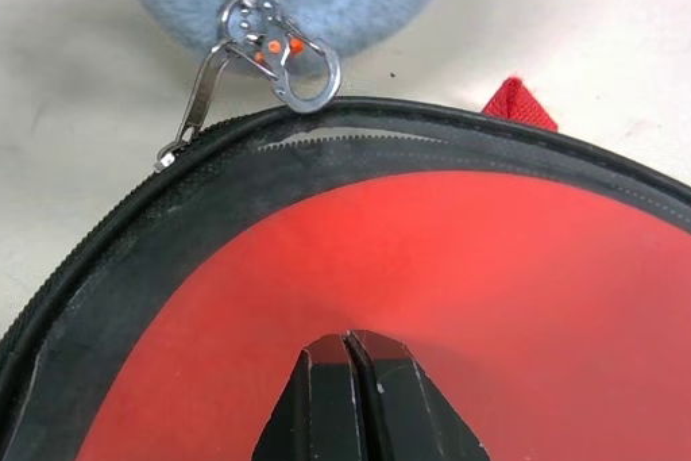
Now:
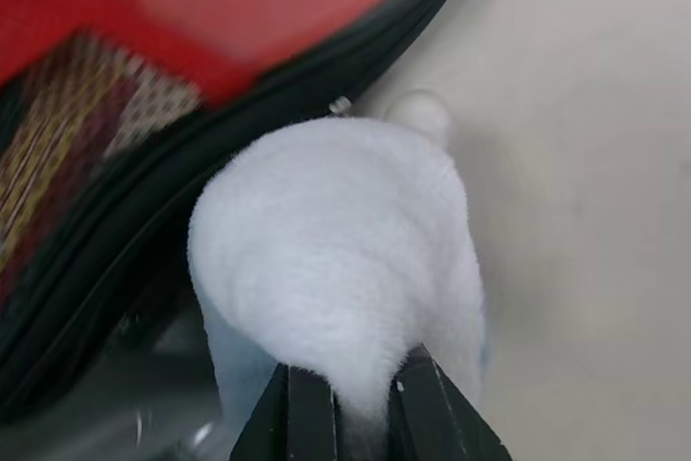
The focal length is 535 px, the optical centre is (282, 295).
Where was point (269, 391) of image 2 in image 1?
on the gripper
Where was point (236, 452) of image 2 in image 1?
on the gripper
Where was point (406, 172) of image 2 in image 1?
out of view
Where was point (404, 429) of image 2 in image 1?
on the gripper
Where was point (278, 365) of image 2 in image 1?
on the gripper
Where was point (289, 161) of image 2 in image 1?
out of view
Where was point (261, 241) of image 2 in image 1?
out of view
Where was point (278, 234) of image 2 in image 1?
out of view
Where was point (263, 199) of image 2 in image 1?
out of view
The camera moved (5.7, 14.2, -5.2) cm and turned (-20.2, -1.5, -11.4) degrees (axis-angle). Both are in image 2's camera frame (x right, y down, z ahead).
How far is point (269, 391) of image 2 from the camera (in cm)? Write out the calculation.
Same point in image 1: it moves with the camera, so can't triangulate
Estimated depth ≈ 7.3 cm
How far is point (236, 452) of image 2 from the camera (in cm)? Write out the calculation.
Same point in image 1: it moves with the camera, so can't triangulate
Estimated depth ≈ 6.8 cm
